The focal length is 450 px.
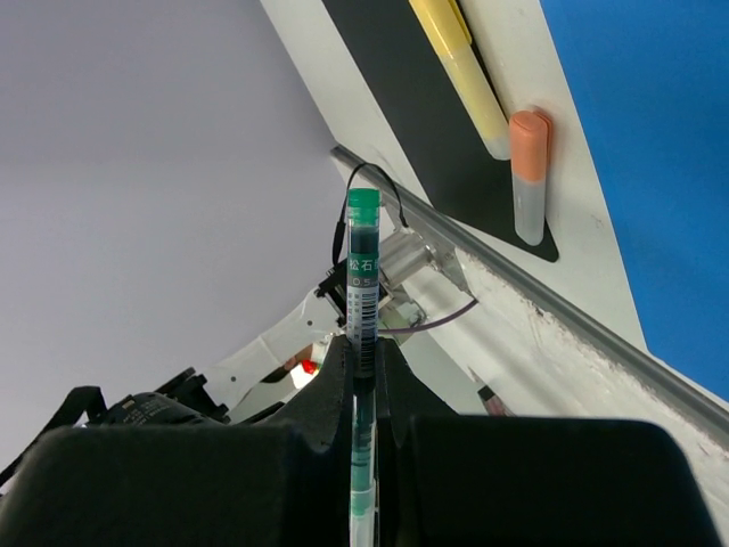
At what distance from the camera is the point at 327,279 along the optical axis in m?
0.58

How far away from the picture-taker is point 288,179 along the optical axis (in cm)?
81.0

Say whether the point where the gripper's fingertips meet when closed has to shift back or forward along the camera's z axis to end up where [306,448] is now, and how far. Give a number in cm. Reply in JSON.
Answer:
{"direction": "back", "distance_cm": 10.7}

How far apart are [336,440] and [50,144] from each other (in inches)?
29.49

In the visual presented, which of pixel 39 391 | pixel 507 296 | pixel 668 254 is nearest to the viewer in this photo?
pixel 668 254

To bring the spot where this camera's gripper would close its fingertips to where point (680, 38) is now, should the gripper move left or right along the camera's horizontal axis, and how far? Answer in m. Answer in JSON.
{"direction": "right", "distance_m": 0.109}

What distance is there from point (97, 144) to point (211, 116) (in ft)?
0.55

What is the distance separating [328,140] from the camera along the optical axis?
80.7 cm

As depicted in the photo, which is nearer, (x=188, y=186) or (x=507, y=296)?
(x=507, y=296)

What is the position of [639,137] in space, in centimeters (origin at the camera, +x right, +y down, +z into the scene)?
(12.0, -6.2, 19.7)

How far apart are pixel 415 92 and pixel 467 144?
0.223 feet

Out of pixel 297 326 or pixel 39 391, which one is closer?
pixel 297 326

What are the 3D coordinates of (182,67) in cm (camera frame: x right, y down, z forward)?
(-27.6, -30.8, 65.4)

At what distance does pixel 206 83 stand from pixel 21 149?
0.889ft

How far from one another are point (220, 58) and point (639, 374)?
0.68 meters

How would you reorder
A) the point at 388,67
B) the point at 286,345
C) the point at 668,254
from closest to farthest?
the point at 668,254, the point at 388,67, the point at 286,345

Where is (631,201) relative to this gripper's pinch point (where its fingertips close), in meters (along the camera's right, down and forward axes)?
(0.137, -0.062, 0.080)

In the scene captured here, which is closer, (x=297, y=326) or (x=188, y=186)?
(x=297, y=326)

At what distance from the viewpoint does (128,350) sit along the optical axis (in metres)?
0.83

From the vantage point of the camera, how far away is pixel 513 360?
25.60 inches

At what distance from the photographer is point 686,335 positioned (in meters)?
0.26

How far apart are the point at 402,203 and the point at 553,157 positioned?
0.35 metres

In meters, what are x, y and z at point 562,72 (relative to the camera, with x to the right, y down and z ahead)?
(0.094, -0.100, 0.217)

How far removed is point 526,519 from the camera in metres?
0.03

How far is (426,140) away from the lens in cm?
41.9

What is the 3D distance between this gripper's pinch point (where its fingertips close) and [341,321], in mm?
438

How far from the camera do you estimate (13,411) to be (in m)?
0.79
